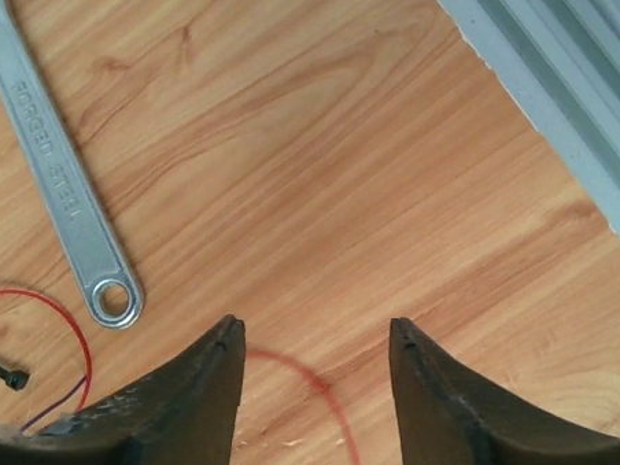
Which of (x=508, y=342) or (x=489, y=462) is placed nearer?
(x=489, y=462)

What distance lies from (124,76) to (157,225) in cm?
7.4

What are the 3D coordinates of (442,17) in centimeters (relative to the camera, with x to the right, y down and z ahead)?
(6.0, -9.7, 24.4)

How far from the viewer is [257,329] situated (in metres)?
0.25

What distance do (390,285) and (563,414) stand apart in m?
0.09

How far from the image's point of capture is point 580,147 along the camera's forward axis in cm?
23.8

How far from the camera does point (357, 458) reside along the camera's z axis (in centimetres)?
23.6

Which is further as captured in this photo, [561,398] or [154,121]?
[154,121]

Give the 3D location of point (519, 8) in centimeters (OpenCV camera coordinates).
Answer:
(9.6, -10.2, 24.7)

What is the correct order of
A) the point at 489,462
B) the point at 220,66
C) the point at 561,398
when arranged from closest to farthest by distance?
the point at 489,462 → the point at 561,398 → the point at 220,66

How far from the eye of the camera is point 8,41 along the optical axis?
0.860 feet

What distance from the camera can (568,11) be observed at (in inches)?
10.65

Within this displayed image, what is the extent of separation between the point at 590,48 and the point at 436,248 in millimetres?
136

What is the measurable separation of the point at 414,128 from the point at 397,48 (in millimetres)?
37

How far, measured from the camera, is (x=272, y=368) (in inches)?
9.60

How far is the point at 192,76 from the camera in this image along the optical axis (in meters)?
0.26

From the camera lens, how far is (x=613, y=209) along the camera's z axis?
0.23 meters

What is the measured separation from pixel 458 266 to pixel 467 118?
0.217 feet

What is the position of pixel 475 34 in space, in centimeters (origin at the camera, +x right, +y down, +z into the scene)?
(7.5, -8.9, 24.3)

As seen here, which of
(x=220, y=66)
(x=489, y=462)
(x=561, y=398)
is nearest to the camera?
(x=489, y=462)

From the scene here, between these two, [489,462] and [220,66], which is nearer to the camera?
[489,462]

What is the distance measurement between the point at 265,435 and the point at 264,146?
0.439 feet

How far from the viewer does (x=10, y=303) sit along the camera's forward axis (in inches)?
10.33
